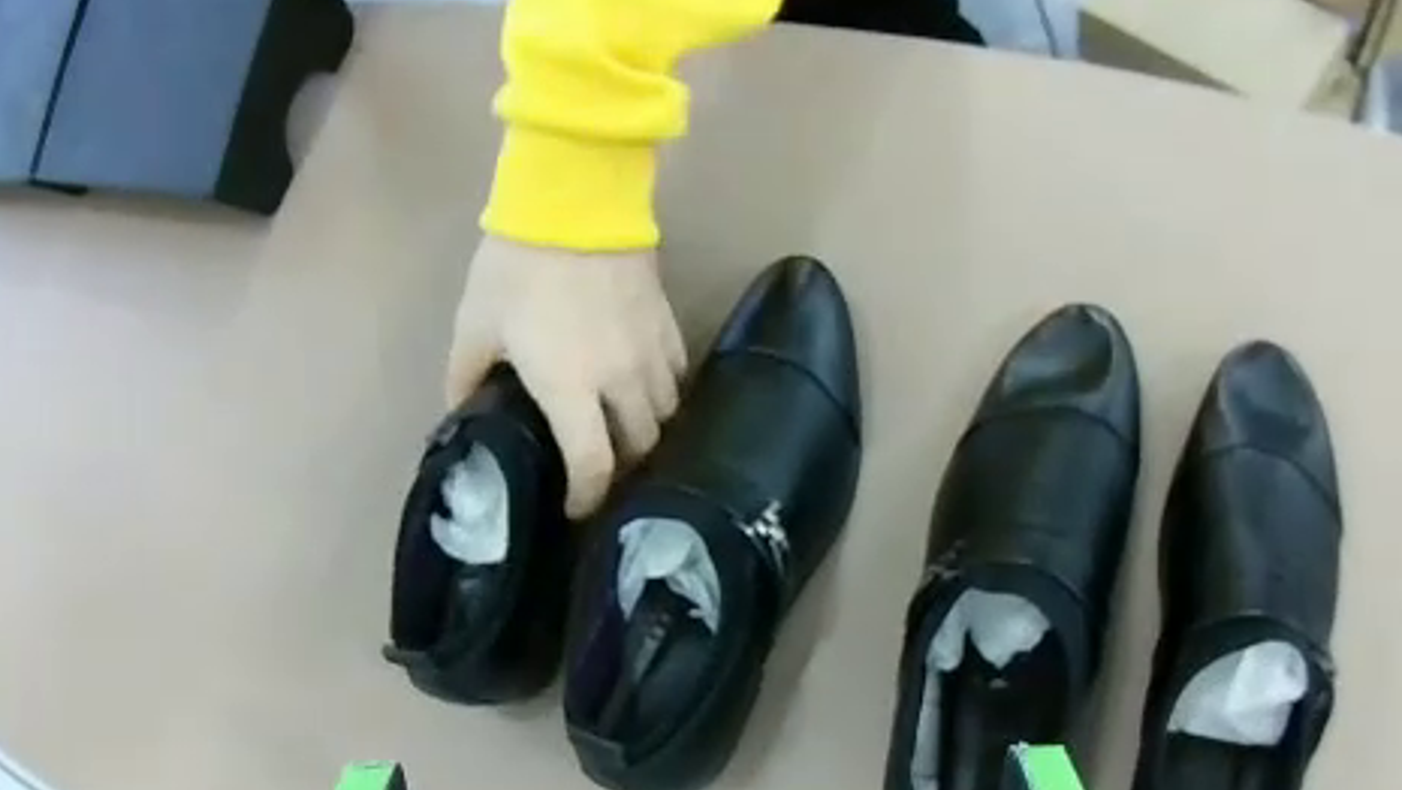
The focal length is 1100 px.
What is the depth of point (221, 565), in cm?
62.1
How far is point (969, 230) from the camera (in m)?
0.55
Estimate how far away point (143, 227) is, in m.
0.73
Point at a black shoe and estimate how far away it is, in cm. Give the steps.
Position in the image: (740, 499)
Endpoints: (626, 483), (813, 573)
Span in pixels = sqrt((813 - 626)^2 + (573 - 483)^2) = 208 px
Real span: about 9.4 cm
Depth = focal length * real span / span in pixels = 1100 * 9.4 / 208 = 49.7 cm
